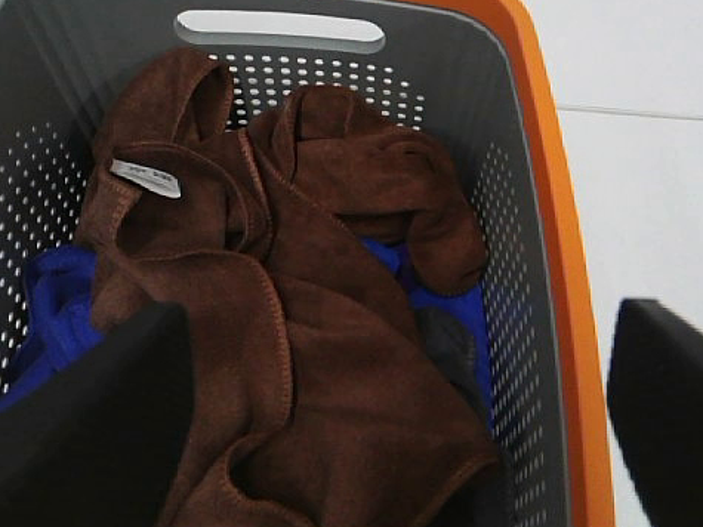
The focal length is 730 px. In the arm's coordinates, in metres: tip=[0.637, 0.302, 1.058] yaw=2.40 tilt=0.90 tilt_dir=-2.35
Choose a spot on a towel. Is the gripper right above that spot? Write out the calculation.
Towel: at (299, 327)
Going straight down, the gripper lands at: (362, 503)
Error right in the image ~ -0.033 m
Error up in the image ~ 0.077 m
Image right, in the arm's axes = (cos(yaw), sin(yaw)) = (cos(2.40), sin(2.40)) = (-0.737, 0.675)
Image up, in the arm's axes = (-sin(yaw), cos(yaw)) = (-0.675, -0.737)
Move = error right * image right + error up * image up = -0.033 * (-0.737, 0.675) + 0.077 * (-0.675, -0.737) = (-0.028, -0.079) m
Goal = tip + move = (0.637, 0.302) + (-0.028, -0.079) = (0.609, 0.223) m
Distance to move = sqrt((-0.028)**2 + (-0.079)**2) = 0.084 m
Lined up (within 0.02 m)? 0.084 >= 0.02, so no
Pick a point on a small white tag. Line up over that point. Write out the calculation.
Small white tag: at (147, 178)
Going straight down, the gripper lands at: (362, 503)
Error right in the image ~ -0.111 m
Error up in the image ~ 0.141 m
Image right, in the arm's axes = (cos(yaw), sin(yaw)) = (cos(2.40), sin(2.40)) = (-0.737, 0.675)
Image up, in the arm's axes = (-sin(yaw), cos(yaw)) = (-0.675, -0.737)
Move = error right * image right + error up * image up = -0.111 * (-0.737, 0.675) + 0.141 * (-0.675, -0.737) = (-0.013, -0.179) m
Goal = tip + move = (0.637, 0.302) + (-0.013, -0.179) = (0.624, 0.123) m
Distance to move = sqrt((-0.013)**2 + (-0.179)**2) = 0.179 m
Already lined up (within 0.02 m)? 0.179 >= 0.02, so no
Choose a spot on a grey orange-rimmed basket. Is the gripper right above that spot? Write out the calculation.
Grey orange-rimmed basket: at (545, 209)
Going straight down, the gripper lands at: (362, 503)
Error right in the image ~ 0.073 m
Error up in the image ~ 0.106 m
Image right, in the arm's axes = (cos(yaw), sin(yaw)) = (cos(2.40), sin(2.40)) = (-0.737, 0.675)
Image up, in the arm's axes = (-sin(yaw), cos(yaw)) = (-0.675, -0.737)
Move = error right * image right + error up * image up = 0.073 * (-0.737, 0.675) + 0.106 * (-0.675, -0.737) = (-0.125, -0.029) m
Goal = tip + move = (0.637, 0.302) + (-0.125, -0.029) = (0.512, 0.273) m
Distance to move = sqrt((-0.125)**2 + (-0.029)**2) = 0.128 m
Lined up (within 0.02 m)? 0.128 >= 0.02, so no
